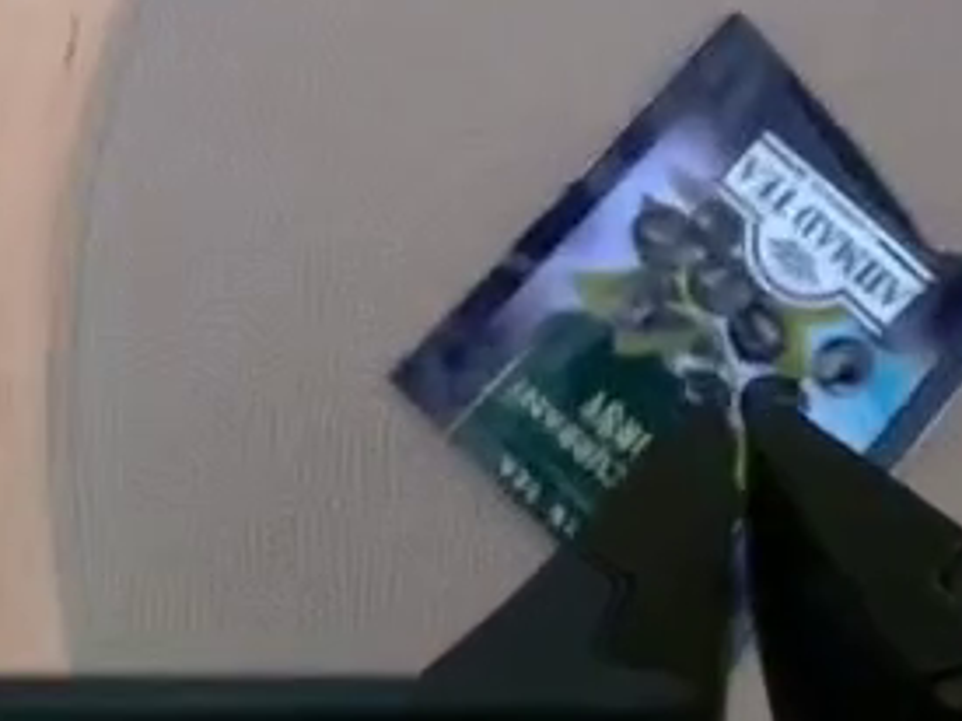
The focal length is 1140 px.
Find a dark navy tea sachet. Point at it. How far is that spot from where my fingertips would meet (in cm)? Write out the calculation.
Where the fingertips would meet: pixel (744, 460), depth: about 11.0 cm
Dark navy tea sachet: pixel (725, 281), depth: about 16.3 cm
Ahead = object depth - fingertip depth = 16.3 - 11.0 = 5.3 cm
Right of the fingertips: about 0.2 cm
Down from the fingertips: about -1.6 cm
Straight-line distance = sqrt(ahead^2 + right^2 + down^2) = sqrt(5.3^2 + 0.2^2 + (-1.6)^2) = 5.5 cm
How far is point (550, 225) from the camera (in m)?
0.165
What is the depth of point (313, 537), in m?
0.162
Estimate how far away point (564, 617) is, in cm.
6.5
